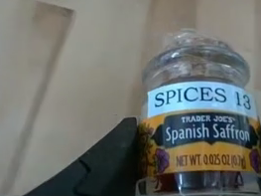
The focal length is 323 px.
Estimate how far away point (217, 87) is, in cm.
9.3
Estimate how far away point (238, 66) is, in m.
0.103
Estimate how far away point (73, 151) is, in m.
0.110
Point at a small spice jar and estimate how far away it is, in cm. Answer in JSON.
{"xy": [199, 126], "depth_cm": 8.6}
